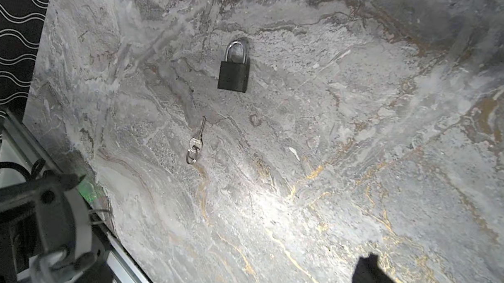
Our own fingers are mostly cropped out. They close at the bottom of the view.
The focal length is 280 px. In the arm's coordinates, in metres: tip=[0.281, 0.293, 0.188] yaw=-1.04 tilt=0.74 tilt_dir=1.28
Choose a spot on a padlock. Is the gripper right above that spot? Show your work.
Padlock: pixel (234, 72)
Spot straight below the gripper: (335, 187)
Gap right in the image ≈ -0.096 m
Gap up in the image ≈ 0.104 m
Image right, in the arm's axes = (cos(yaw), sin(yaw)) = (cos(-1.04), sin(-1.04)) = (0.506, -0.862)
Image up, in the arm's axes = (-sin(yaw), cos(yaw)) = (0.862, 0.506)
Move = gap right × image right + gap up × image up = -0.096 × (0.506, -0.862) + 0.104 × (0.862, 0.506) = (0.041, 0.135) m
Target = tip + move = (0.281, 0.293) + (0.041, 0.135) = (0.322, 0.428) m
Length of the move = √(0.041² + 0.135²) = 0.141 m
Lined up (within 0.02 m)? 0.141 ≥ 0.02, so no
